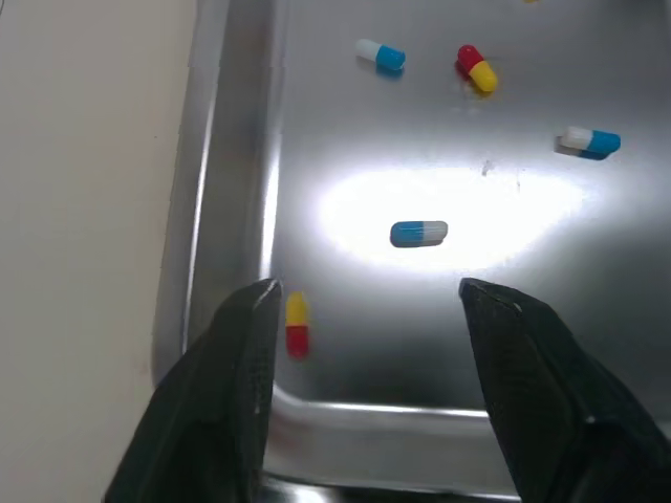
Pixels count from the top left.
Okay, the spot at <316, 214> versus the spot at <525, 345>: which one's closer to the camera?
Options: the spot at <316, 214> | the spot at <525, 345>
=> the spot at <525, 345>
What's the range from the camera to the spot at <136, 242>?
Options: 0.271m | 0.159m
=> 0.159m
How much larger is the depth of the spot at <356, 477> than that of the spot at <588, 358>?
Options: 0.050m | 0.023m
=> 0.050m
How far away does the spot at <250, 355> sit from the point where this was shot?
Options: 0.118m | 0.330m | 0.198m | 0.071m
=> 0.071m
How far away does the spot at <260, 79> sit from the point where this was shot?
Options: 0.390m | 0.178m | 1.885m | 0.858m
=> 0.178m
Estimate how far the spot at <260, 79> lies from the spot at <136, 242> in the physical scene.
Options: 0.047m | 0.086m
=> 0.086m
